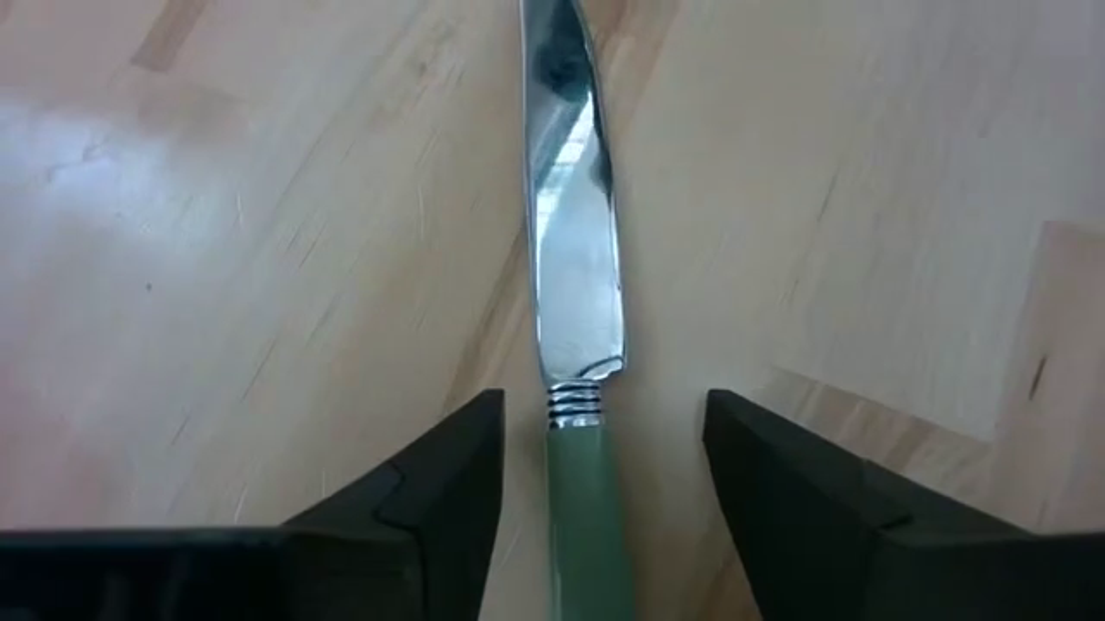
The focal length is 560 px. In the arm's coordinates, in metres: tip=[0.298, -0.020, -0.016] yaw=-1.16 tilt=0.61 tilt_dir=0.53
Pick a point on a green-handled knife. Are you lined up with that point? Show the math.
Green-handled knife: at (579, 414)
Going straight down, the gripper lands at: (608, 413)
Error right in the picture ≈ -0.005 m
Error up in the picture ≈ -0.001 m
Picture right, in the arm's axes = (cos(yaw), sin(yaw)) = (cos(-1.16), sin(-1.16)) = (0.399, -0.917)
Picture up, in the arm's axes = (-sin(yaw), cos(yaw)) = (0.917, 0.399)
Move = error right * picture right + error up * picture up = -0.005 * (0.399, -0.917) + (-0.001) * (0.917, 0.399) = (-0.003, 0.004) m
Target = tip + move = (0.298, -0.020) + (-0.003, 0.004) = (0.295, -0.016) m
Length of the move = sqrt((-0.003)^2 + 0.004^2) = 0.005 m
Lined up (within 0.02 m)? 0.005 < 0.02, so yes
